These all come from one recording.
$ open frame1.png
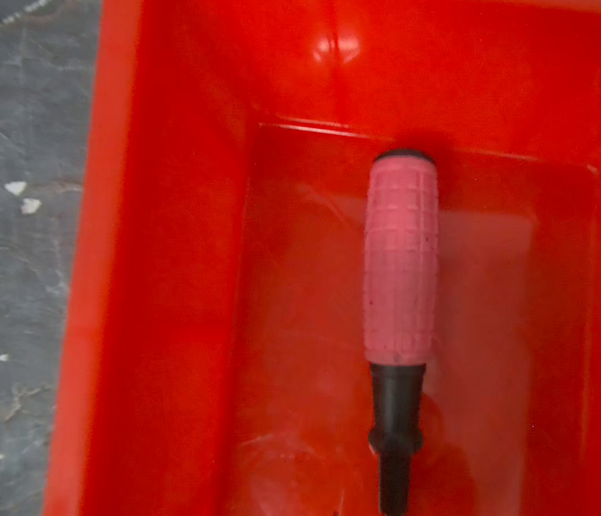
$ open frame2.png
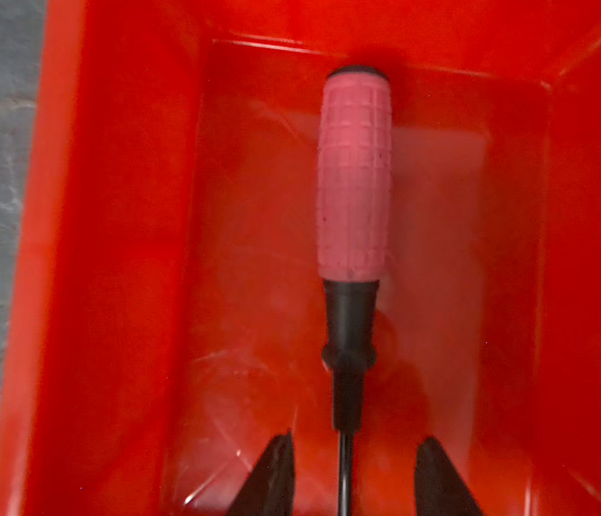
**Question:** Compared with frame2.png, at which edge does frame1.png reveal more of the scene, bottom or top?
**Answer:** top

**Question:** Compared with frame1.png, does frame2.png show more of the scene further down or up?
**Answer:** down

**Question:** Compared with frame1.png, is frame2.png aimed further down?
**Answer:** yes

